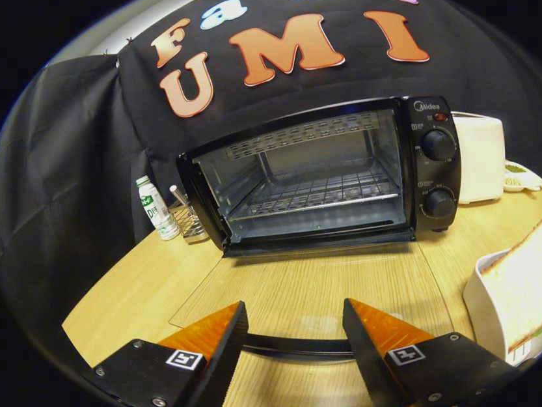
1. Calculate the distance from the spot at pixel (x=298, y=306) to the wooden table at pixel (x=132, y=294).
Approx. 336 mm
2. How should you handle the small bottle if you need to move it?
Grip its sides gently and keep it upright.
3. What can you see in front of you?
A black Midea toaster oven sits on a light wooden table between a white and green bottle and some white items, with colourful letters on a black cloth behind it and your two gripper fingers in the foreground.
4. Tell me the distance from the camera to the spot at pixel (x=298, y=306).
Approx. 198 mm
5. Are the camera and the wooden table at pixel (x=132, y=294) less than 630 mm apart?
Yes
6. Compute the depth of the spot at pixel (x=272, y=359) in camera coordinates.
Approx. 139 mm
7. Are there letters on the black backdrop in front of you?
Yes, there are colourful letters.
